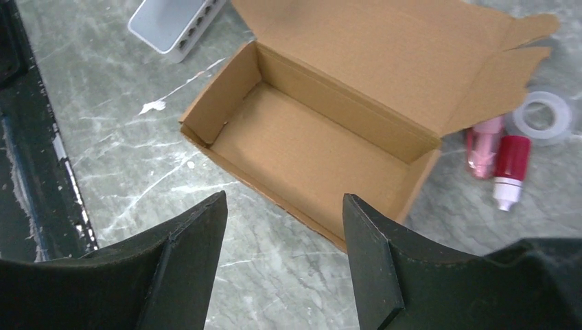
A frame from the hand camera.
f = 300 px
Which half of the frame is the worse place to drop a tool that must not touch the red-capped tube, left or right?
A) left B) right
B)
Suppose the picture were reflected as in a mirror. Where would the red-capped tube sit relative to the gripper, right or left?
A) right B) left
B)
